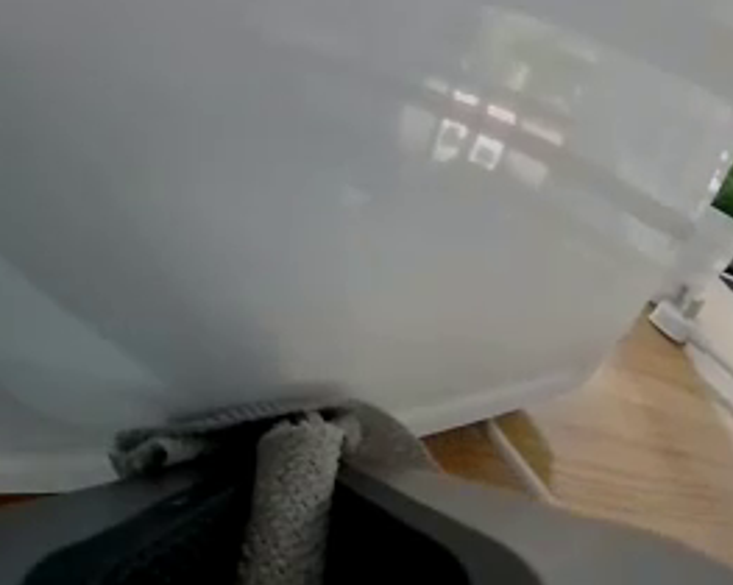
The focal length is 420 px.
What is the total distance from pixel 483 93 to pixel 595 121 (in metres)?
0.038

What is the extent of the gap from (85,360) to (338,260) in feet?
0.187

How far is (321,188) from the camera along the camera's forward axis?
0.235ft

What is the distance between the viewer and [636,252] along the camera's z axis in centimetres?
14.5

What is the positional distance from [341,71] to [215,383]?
3.42 inches

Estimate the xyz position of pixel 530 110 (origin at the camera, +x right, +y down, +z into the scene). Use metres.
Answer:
(0.035, -0.037, 0.081)

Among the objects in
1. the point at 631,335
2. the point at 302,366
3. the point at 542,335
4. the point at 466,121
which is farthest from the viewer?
the point at 631,335

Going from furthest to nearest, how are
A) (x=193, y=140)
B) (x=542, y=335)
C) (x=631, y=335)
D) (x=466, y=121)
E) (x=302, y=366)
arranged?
(x=631, y=335) > (x=542, y=335) > (x=302, y=366) > (x=466, y=121) > (x=193, y=140)

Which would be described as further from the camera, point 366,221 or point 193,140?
point 366,221

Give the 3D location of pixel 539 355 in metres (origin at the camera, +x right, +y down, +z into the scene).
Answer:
(0.066, 0.024, 0.159)

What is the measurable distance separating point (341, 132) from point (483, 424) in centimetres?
15.9

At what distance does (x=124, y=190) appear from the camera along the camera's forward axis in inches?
2.18

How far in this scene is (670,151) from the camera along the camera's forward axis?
4.53 inches

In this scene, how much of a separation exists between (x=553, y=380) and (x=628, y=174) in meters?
0.100

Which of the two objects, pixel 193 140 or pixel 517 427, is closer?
pixel 193 140

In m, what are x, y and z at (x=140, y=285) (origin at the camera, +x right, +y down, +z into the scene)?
(-0.041, -0.001, 0.069)

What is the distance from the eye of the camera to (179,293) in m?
0.074

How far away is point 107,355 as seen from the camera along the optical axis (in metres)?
0.076

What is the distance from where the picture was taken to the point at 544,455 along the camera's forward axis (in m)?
0.187

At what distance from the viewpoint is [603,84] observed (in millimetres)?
85

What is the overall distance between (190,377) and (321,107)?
0.066m

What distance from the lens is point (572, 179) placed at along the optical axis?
101 millimetres

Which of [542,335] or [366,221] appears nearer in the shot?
[366,221]
